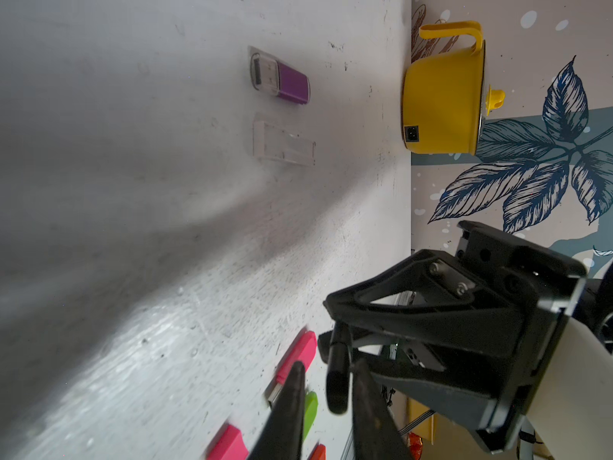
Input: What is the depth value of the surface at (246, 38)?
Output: The surface at (246, 38) lies at roughly 0.134 meters from the camera.
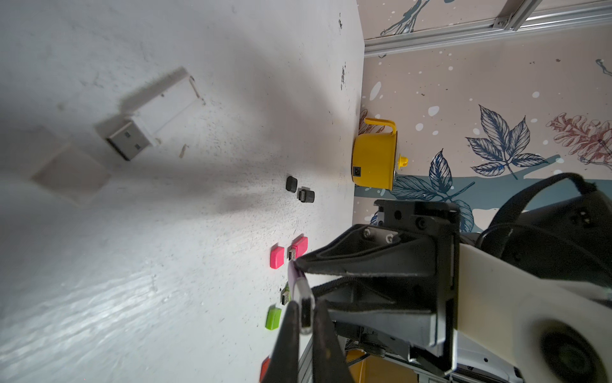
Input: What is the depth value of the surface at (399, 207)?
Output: The surface at (399, 207) lies at roughly 0.167 meters from the camera.
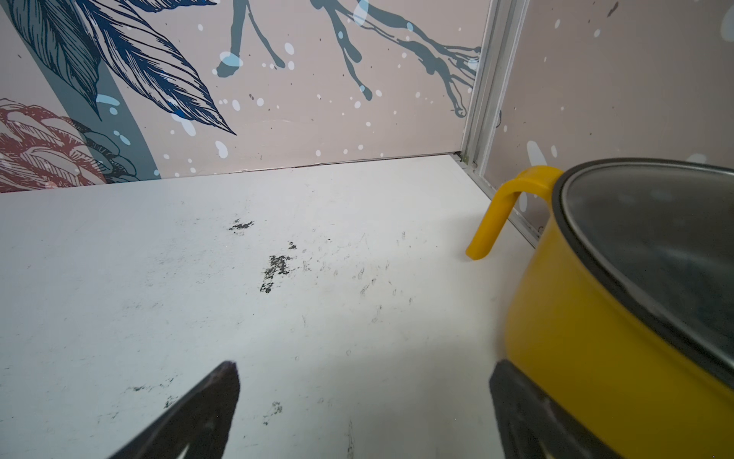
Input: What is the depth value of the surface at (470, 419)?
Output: The surface at (470, 419) lies at roughly 0.171 meters from the camera.
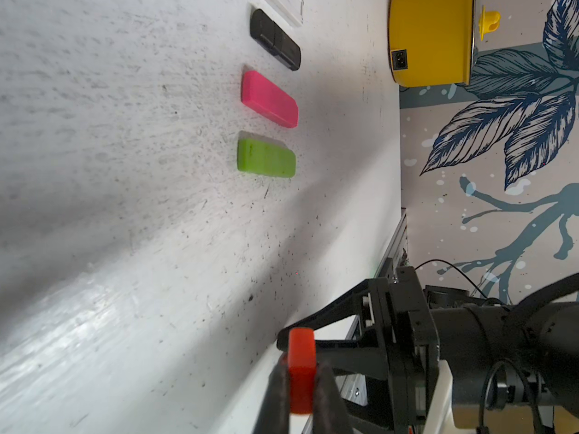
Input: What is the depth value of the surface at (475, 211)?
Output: The surface at (475, 211) lies at roughly 0.654 meters from the camera.
